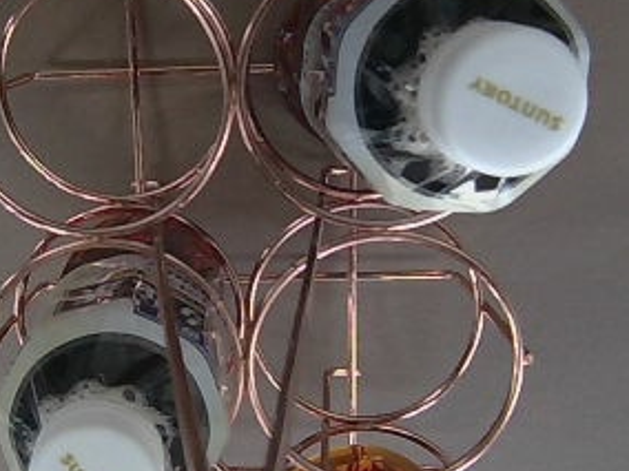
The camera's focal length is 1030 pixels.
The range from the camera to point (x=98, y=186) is 438 mm.
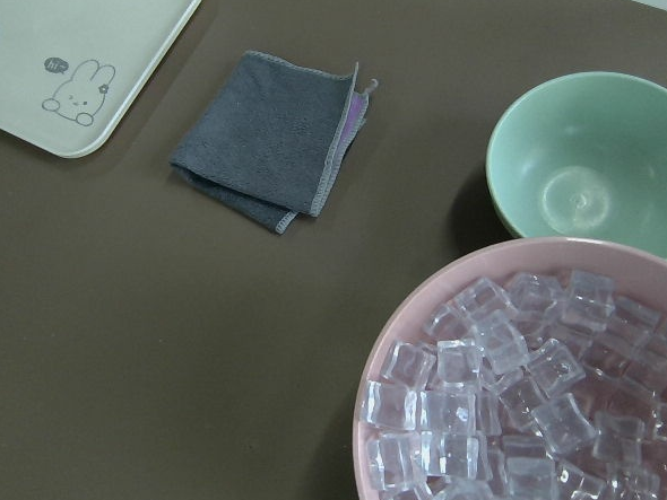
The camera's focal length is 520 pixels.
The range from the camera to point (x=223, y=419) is 355 mm.
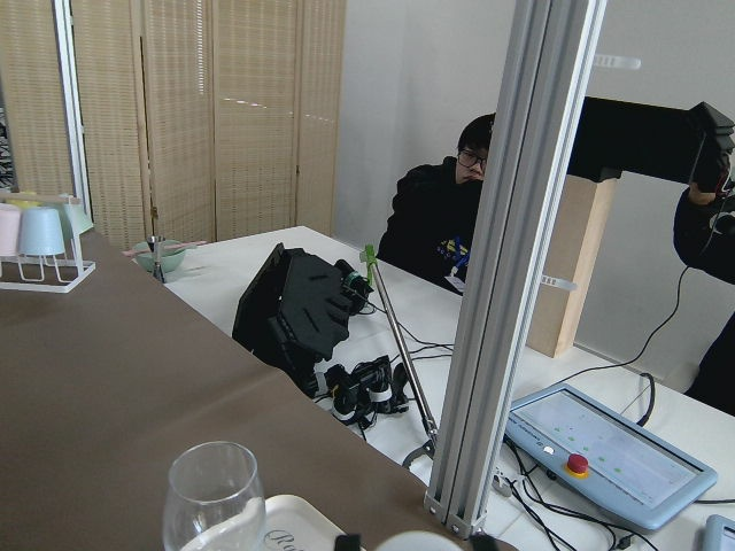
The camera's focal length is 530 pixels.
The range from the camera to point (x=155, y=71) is 1756 mm.
